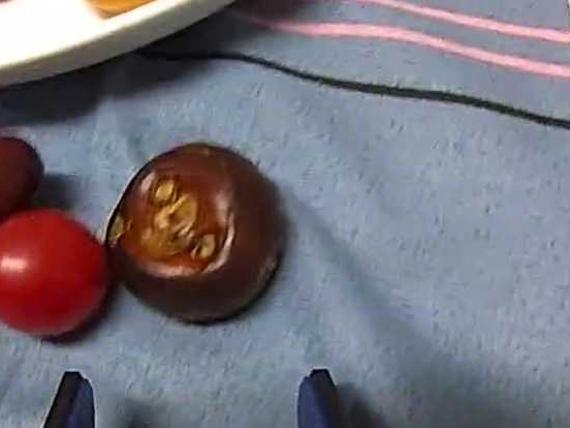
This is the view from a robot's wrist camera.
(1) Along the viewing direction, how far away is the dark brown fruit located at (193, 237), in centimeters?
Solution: 14.0 cm
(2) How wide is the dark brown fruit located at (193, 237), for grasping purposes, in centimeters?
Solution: 4.0 cm
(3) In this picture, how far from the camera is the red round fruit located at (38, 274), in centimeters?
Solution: 13.7 cm
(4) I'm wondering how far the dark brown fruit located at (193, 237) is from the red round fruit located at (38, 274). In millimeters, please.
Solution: 35 mm
